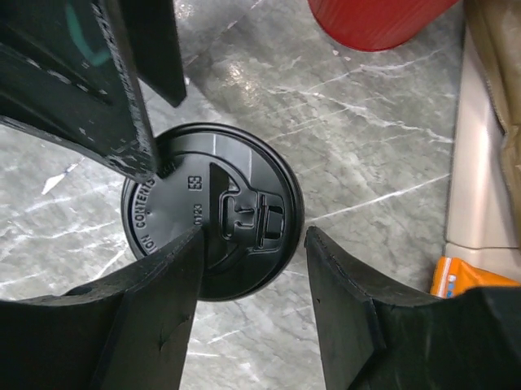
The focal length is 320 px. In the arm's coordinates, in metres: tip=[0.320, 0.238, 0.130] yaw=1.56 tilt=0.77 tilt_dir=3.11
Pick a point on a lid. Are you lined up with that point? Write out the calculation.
Lid: at (213, 218)
Spot straight below the gripper: (255, 232)
Offset right in the picture ≈ -0.019 m
Offset up in the picture ≈ 0.008 m
Picture right, in the arm's axes = (cos(yaw), sin(yaw)) = (cos(1.56), sin(1.56)) = (0.011, 1.000)
Picture up, in the arm's axes = (-sin(yaw), cos(yaw)) = (-1.000, 0.011)
Move = offset right × picture right + offset up × picture up = -0.019 × (0.011, 1.000) + 0.008 × (-1.000, 0.011) = (-0.008, -0.019) m
New position = tip + move = (0.320, 0.238) + (-0.008, -0.019) = (0.312, 0.219) m
Distance to move = √((-0.008)² + (-0.019)²) = 0.021 m
Lined up (within 0.02 m)? 0.021 ≥ 0.02, so no
